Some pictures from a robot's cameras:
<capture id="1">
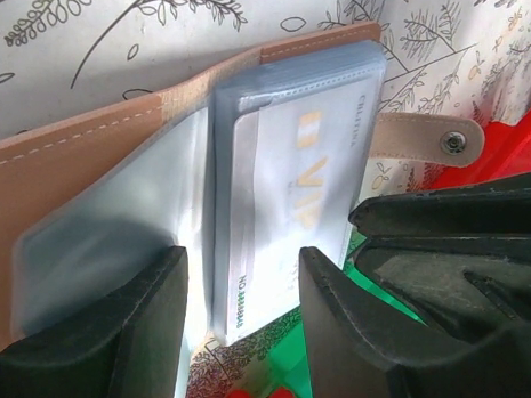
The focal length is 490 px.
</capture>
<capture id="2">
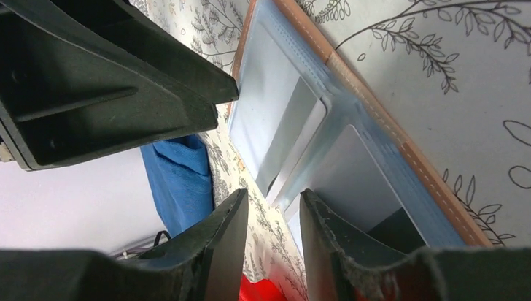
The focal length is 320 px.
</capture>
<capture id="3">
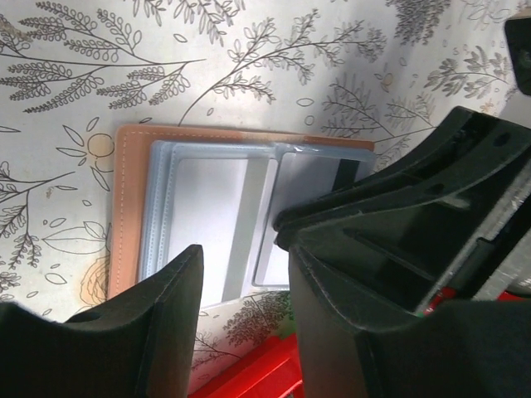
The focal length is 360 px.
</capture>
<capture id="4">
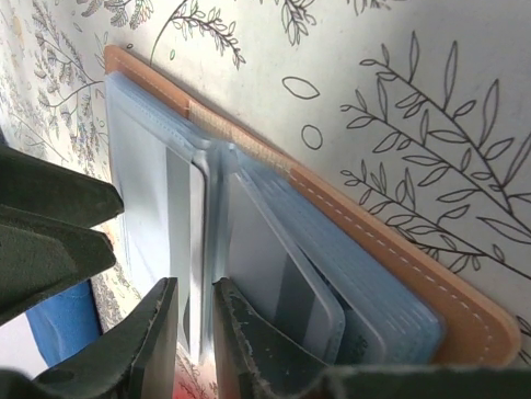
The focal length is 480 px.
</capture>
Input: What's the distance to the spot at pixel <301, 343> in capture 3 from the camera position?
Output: Its depth is about 11 cm.
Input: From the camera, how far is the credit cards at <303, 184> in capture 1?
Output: It's 15 cm away.
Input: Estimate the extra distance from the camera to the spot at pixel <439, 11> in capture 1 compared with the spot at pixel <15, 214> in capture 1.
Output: by 12 cm
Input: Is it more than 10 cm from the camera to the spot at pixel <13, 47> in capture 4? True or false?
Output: true
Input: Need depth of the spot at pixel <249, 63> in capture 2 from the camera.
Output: 16 cm or so.
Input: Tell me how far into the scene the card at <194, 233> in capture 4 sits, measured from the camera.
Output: Approximately 15 cm.
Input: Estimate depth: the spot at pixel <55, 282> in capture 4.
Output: The spot at pixel <55, 282> in capture 4 sits about 14 cm away.
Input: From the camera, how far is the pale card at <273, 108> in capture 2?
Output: Roughly 15 cm.
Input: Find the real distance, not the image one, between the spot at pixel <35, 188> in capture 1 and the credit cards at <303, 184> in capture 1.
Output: Around 8 cm, point to point.
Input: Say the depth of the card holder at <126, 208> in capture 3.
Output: 16 cm, roughly.
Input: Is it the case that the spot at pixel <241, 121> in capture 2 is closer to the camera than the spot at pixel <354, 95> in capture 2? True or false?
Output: false
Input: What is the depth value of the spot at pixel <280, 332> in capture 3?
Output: I'd say 27 cm.
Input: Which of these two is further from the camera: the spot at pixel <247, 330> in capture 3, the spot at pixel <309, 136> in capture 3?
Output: The spot at pixel <247, 330> in capture 3 lies farther out.
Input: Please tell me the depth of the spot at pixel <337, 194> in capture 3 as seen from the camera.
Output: Roughly 20 cm.
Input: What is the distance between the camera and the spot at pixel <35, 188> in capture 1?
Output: It's roughly 9 cm from the lens.
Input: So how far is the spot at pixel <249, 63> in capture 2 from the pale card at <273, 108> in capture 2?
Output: Somewhere around 3 cm.
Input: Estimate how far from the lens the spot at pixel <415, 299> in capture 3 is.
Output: Approximately 18 cm.
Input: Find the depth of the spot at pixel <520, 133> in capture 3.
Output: Approximately 15 cm.
